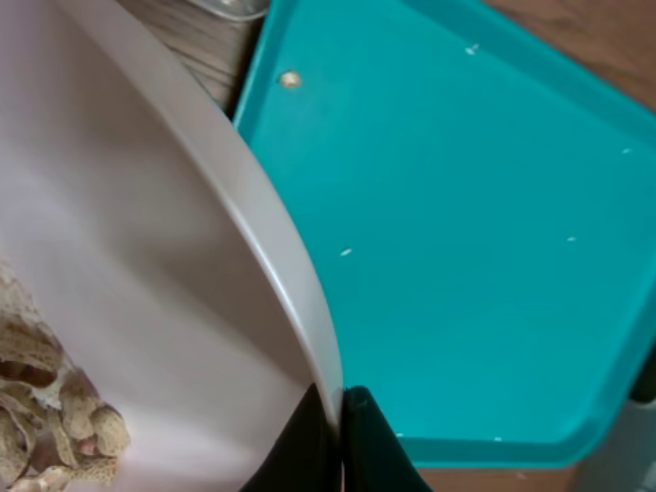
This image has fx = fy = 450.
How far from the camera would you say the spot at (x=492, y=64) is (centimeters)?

That's 26.7 cm.

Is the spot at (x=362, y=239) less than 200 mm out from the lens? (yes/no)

No.

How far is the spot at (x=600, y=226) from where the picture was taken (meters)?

0.342 m.

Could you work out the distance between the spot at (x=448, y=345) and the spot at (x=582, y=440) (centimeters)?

It's about 21.2 cm.

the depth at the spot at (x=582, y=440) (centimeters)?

41.4 cm or so.

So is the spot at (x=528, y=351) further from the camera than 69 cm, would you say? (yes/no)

No.

